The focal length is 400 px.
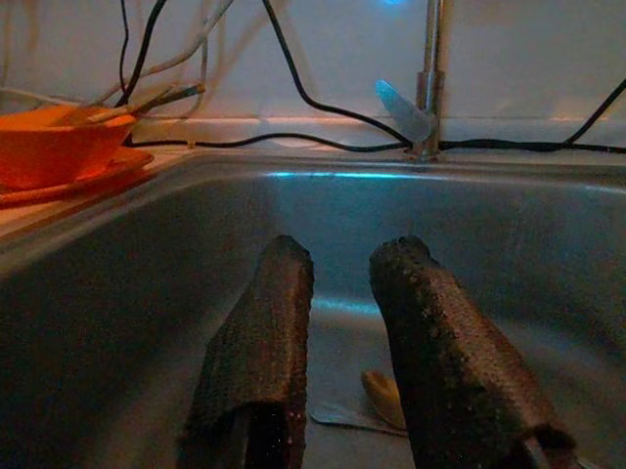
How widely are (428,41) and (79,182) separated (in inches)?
14.12

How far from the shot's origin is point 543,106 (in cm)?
42.2

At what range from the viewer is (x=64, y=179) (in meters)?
0.368

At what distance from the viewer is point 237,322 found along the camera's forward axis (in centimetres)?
6.8

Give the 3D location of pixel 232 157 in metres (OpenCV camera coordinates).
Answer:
(-0.095, -0.086, 0.462)

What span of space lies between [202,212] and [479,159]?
0.295 metres

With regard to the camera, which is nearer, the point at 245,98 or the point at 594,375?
the point at 594,375

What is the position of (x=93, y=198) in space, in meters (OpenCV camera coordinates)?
(-0.190, -0.028, 0.337)

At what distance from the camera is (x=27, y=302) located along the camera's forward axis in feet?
0.801

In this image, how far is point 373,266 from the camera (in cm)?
10.0

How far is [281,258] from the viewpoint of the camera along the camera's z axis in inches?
3.48

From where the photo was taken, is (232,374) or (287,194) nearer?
(232,374)

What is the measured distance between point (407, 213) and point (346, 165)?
0.083 meters

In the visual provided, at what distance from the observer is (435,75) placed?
388 millimetres

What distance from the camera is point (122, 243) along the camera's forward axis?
0.321 m

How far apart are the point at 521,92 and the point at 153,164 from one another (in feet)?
1.369

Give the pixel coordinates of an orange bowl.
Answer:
[54, 147]

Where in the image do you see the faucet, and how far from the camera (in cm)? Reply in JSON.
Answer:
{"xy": [425, 77], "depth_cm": 39.0}

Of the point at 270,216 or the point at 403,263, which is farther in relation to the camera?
the point at 270,216
